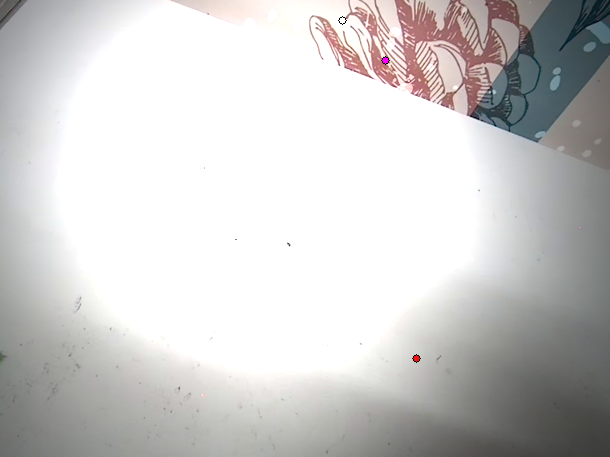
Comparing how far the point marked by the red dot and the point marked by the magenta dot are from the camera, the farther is the point marked by the magenta dot.
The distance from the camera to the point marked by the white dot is 58.2 centimeters.
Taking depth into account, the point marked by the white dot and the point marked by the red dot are 37.2 centimeters apart.
